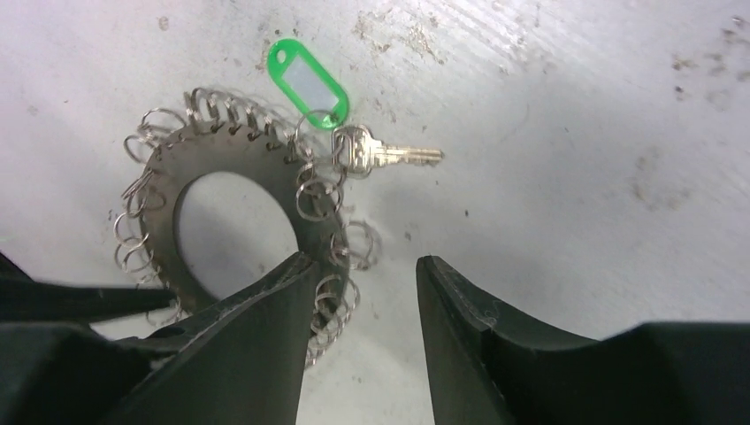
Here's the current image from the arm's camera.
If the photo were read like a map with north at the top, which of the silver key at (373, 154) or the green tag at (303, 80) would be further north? the green tag
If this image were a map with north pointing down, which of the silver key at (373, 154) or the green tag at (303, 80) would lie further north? the silver key
